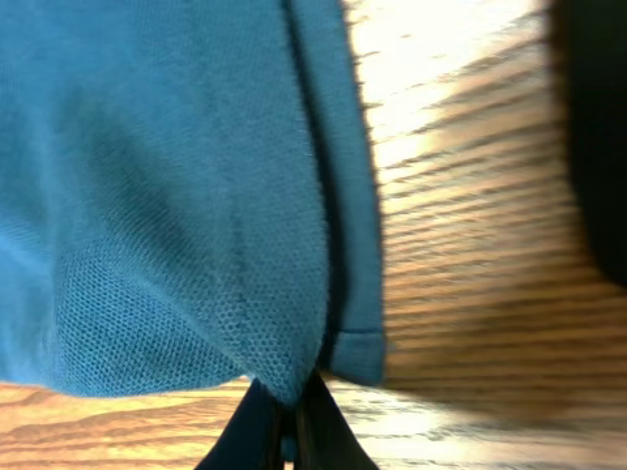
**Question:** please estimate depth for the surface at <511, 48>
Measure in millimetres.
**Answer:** 72 millimetres

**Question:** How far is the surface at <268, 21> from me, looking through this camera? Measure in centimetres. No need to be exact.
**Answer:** 8 centimetres

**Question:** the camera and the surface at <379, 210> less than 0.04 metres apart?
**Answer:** no

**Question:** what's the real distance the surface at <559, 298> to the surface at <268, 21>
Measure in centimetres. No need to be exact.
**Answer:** 8 centimetres

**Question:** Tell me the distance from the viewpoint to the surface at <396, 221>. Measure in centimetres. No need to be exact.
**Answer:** 9 centimetres

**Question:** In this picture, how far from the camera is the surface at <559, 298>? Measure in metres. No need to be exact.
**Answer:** 0.08 metres

